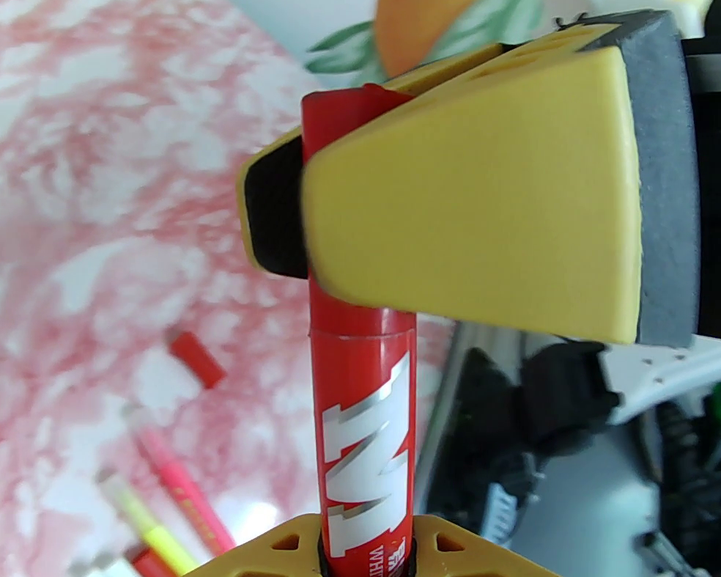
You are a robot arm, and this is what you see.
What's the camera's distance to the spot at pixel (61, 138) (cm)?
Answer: Roughly 29.8 cm.
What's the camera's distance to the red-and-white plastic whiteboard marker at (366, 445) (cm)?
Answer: Roughly 6.3 cm.
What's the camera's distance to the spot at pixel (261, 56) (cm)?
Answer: Roughly 51.4 cm.
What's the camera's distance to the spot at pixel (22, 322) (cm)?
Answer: Roughly 23.2 cm.
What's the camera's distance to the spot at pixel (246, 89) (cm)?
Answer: Roughly 46.8 cm.
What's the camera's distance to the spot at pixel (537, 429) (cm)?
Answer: Roughly 37.1 cm.
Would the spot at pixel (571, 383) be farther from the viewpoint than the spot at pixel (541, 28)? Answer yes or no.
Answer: No.
